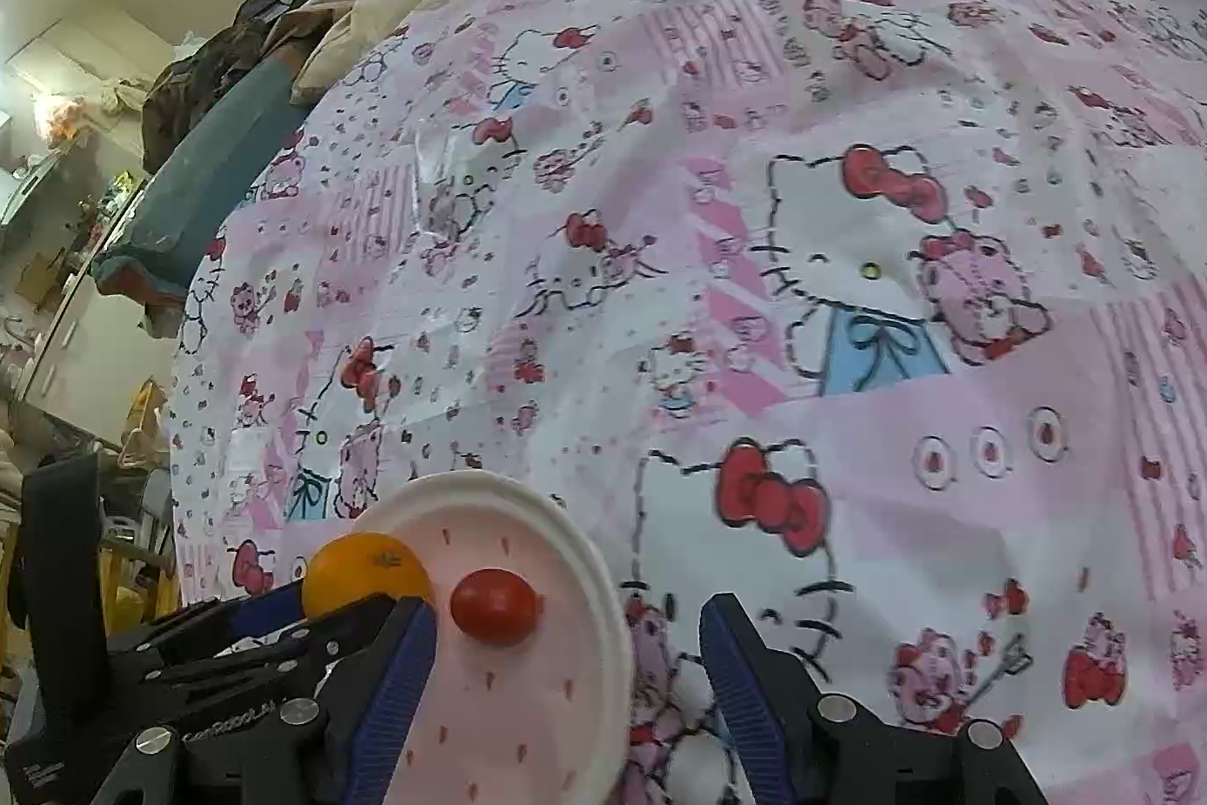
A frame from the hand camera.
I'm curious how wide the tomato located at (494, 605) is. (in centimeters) 3.8 cm.
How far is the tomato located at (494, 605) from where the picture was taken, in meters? 0.209 m.
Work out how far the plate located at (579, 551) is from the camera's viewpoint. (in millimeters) 202 mm.
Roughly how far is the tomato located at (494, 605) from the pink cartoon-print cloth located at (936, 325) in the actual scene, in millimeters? 203 mm.
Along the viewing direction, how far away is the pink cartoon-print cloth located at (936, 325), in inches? 6.2 in.
